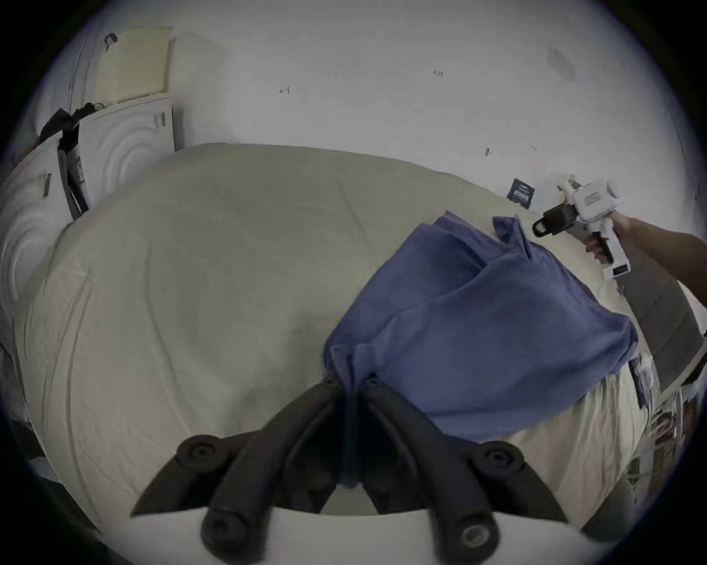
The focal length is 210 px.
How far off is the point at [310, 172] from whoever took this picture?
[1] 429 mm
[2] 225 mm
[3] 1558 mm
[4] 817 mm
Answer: [1]
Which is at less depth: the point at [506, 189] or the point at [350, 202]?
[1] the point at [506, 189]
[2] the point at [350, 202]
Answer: [2]
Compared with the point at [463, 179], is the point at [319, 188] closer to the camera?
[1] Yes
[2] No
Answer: [1]
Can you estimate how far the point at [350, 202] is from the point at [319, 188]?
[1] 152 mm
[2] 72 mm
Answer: [2]
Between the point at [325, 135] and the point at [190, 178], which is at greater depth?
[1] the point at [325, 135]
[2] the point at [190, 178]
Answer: [1]
